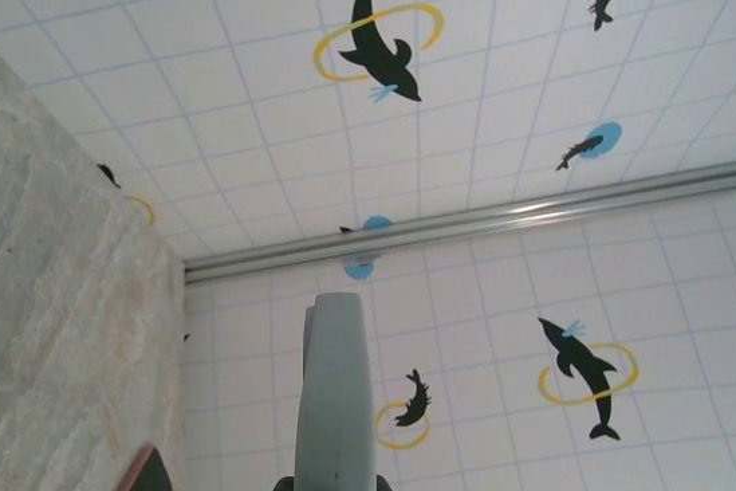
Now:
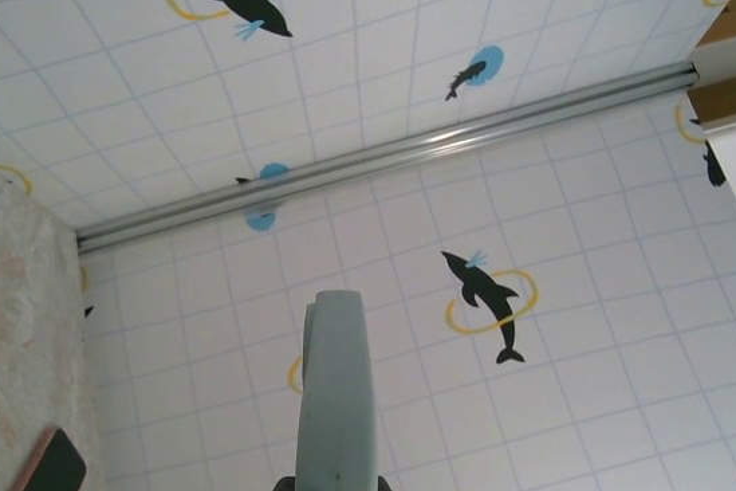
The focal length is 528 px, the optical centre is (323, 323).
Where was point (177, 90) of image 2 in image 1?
[305, 142]
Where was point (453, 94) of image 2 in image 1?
[565, 165]
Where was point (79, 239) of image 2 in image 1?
[186, 270]
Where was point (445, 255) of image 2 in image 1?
[542, 322]
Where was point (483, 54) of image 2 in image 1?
[601, 129]
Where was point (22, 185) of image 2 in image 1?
[147, 216]
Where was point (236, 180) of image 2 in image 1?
[340, 229]
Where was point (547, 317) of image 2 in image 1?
[647, 396]
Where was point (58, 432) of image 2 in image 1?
[153, 451]
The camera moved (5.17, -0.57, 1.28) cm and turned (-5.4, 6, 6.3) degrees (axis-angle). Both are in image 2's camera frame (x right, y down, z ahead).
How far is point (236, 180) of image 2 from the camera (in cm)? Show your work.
In image 1: (340, 229)
Lens distortion: small
Without the rotation = (340, 229) rotated by (5.4, -6, -6.3) degrees = (271, 178)
Parallax in x = 271 - 236 = 35 px
Pixels from centre = 271 - 323 = -52 px
Depth = (focal length * move right - pixels from centre * move ahead) / parallax = (528 * 5.17 - (-52) * 1.28) / 35 = (2729.76 - (-66.56)) / 35 = 2796.32 / 35 = 79.9 cm
